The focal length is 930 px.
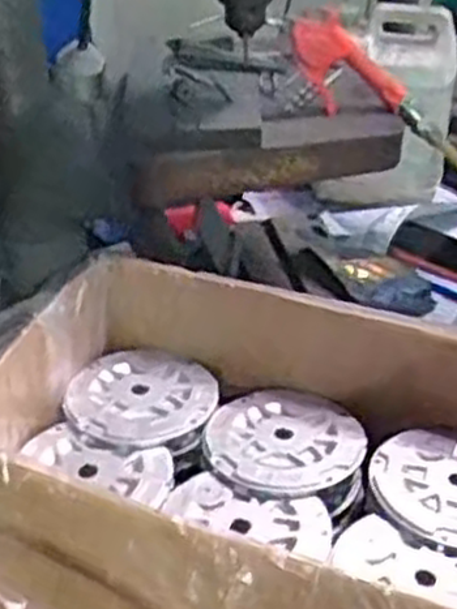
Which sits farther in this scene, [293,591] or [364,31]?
[364,31]

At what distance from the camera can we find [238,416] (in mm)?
817

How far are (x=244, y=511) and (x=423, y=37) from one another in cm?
70.0

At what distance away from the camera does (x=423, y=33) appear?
116.8cm

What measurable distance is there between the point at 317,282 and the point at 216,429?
0.952 feet

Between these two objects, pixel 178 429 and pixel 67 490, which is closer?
pixel 67 490

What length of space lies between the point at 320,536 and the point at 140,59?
497 mm

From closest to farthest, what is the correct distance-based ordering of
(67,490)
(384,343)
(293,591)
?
1. (293,591)
2. (67,490)
3. (384,343)

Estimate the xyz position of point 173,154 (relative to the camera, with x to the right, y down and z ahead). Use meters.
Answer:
(-0.051, -0.137, 0.849)

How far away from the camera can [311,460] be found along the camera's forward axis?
0.77 m

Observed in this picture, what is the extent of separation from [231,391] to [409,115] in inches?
12.14

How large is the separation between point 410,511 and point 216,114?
0.40 m

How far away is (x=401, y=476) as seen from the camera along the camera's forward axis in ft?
2.45

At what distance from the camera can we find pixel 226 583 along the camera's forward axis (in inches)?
23.44

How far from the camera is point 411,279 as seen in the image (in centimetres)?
112.9

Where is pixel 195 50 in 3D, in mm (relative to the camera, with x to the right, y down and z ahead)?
(-33, -251, 922)

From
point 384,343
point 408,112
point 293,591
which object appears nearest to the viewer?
point 293,591

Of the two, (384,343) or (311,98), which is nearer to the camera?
(384,343)

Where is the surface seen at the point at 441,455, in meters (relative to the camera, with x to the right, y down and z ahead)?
(0.176, 0.125, 0.767)

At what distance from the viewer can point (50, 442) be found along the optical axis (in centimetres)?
79.9

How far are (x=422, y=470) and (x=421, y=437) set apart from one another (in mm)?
37

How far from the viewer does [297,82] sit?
0.89 metres

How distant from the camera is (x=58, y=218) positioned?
3.059 ft
